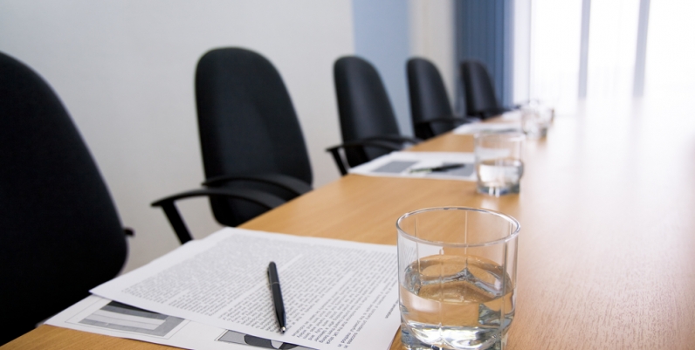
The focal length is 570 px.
What gripper opening do I need for the glass of water at (498, 162) (cm)? Say it as you would aloud.
eight centimetres
Any idea how far the printed document at (486, 127) is from the paper on table at (419, 161) (cm)? Say it as you would aloud.
sixty-three centimetres
Which one is deeper in the image, the glass of water at (498, 162) or the printed document at (486, 127)?
the printed document
How far back from the lens is the paper on table at (419, 161) (cm)? Say it as you would aloud.
one hundred twenty-three centimetres
